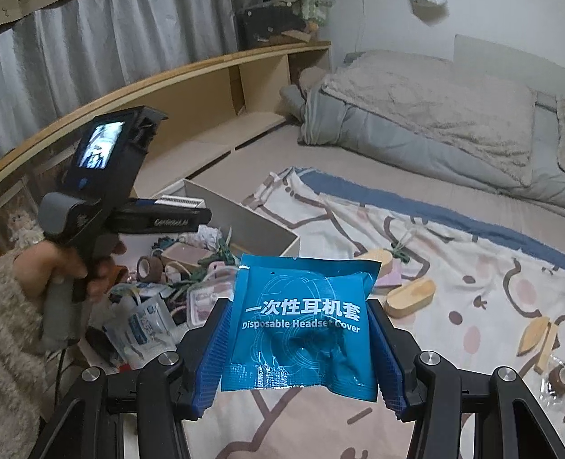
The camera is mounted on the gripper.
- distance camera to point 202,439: 0.253 meters
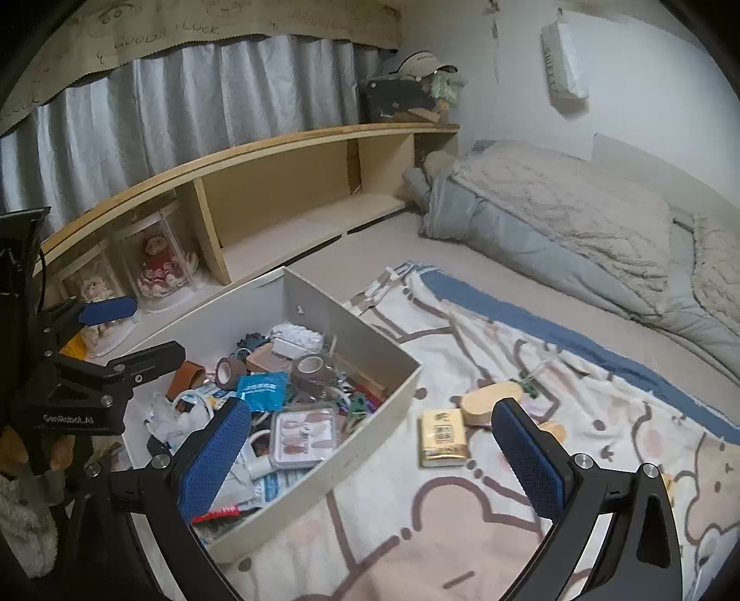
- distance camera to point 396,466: 0.312 meters
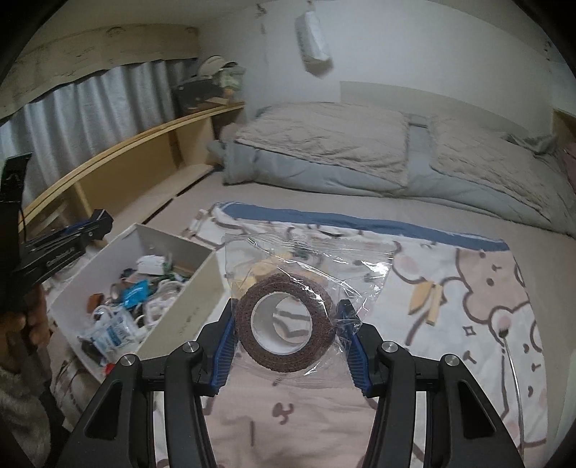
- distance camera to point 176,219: 0.690 meters
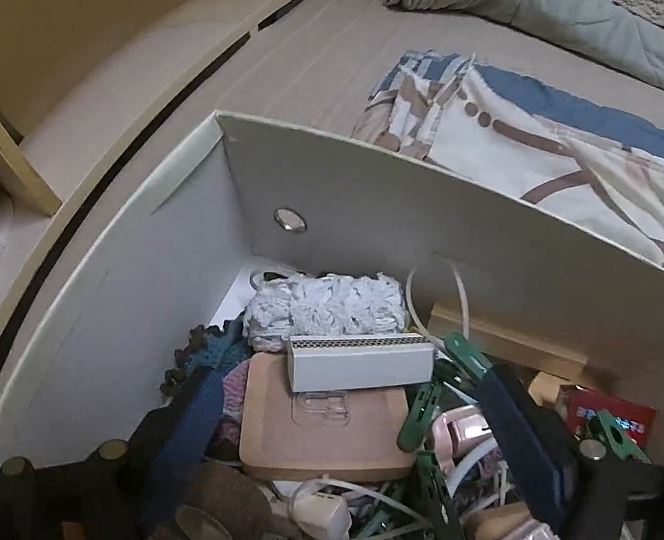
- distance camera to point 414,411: 0.160 meters
